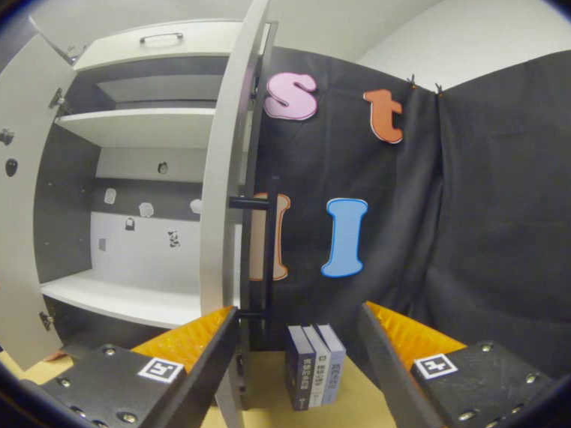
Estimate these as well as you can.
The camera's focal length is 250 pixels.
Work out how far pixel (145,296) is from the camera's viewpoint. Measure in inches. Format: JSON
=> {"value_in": 21}
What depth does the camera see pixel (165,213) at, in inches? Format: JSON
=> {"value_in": 25}
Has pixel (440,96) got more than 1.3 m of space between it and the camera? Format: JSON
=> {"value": false}
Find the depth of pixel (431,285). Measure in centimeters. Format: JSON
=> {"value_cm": 69}
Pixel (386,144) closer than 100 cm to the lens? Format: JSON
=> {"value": true}
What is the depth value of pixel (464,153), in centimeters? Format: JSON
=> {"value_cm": 64}
